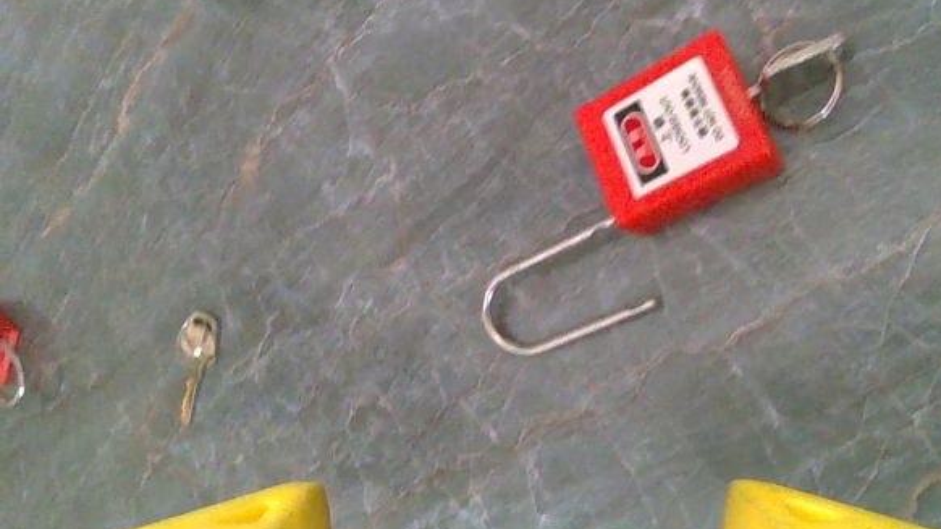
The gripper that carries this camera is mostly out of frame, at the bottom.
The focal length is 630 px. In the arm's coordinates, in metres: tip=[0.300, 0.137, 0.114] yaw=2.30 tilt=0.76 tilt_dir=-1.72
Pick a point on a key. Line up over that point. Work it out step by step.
Key: pixel (199, 332)
Spot straight below the gripper: (706, 430)
Error right in the picture ~ -0.228 m
Error up in the picture ~ 0.030 m
Picture right, in the arm's axes = (cos(yaw), sin(yaw)) = (cos(2.30), sin(2.30)) = (-0.666, 0.746)
Picture up, in the arm's axes = (-sin(yaw), cos(yaw)) = (-0.746, -0.666)
Move = error right * picture right + error up * picture up = -0.228 * (-0.666, 0.746) + 0.030 * (-0.746, -0.666) = (0.129, -0.190) m
Target = tip + move = (0.300, 0.137) + (0.129, -0.190) = (0.429, -0.053) m
Distance to move = sqrt(0.129**2 + (-0.190)**2) = 0.230 m
Lined up already (within 0.02 m)? 0.230 >= 0.02, so no
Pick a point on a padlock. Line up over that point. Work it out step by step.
Padlock: pixel (676, 141)
Spot straight below the gripper: (706, 430)
Error right in the picture ~ 0.000 m
Error up in the picture ~ 0.078 m
Picture right, in the arm's axes = (cos(yaw), sin(yaw)) = (cos(2.30), sin(2.30)) = (-0.666, 0.746)
Picture up, in the arm's axes = (-sin(yaw), cos(yaw)) = (-0.746, -0.666)
Move = error right * picture right + error up * picture up = 0.000 * (-0.666, 0.746) + 0.078 * (-0.746, -0.666) = (-0.058, -0.052) m
Target = tip + move = (0.300, 0.137) + (-0.058, -0.052) = (0.242, 0.085) m
Distance to move = sqrt((-0.058)**2 + (-0.052)**2) = 0.078 m
Lined up already (within 0.02 m)? 0.078 >= 0.02, so no
